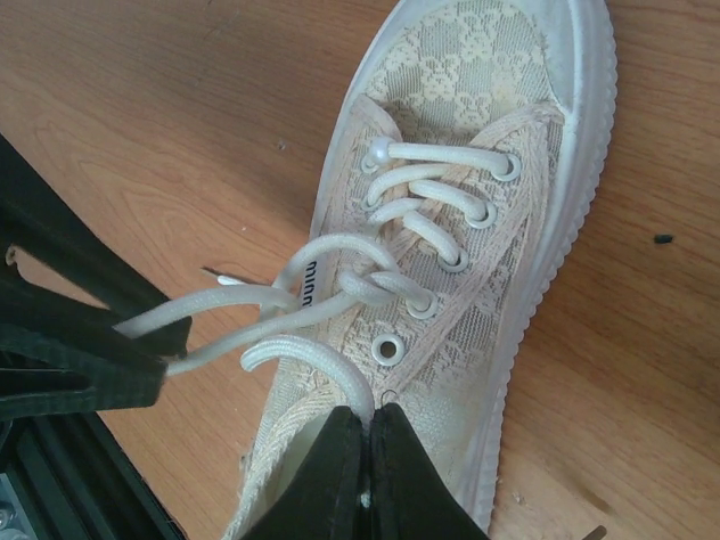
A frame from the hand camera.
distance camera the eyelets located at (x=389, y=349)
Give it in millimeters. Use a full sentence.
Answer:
From the viewpoint of this photo, the eyelets located at (x=389, y=349) is 122 millimeters away.
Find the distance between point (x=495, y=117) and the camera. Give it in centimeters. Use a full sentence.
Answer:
Point (x=495, y=117) lies at roughly 14.9 centimeters from the camera.
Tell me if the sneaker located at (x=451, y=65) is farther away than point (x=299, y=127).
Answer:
no
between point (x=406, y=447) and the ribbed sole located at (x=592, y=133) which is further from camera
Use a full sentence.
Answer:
Checking point (x=406, y=447) against the ribbed sole located at (x=592, y=133), the farther from the camera turns out to be the ribbed sole located at (x=592, y=133).
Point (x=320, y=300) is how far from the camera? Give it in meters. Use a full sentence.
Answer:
From the lens, point (x=320, y=300) is about 0.141 meters away.
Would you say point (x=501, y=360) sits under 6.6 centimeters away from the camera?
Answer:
no
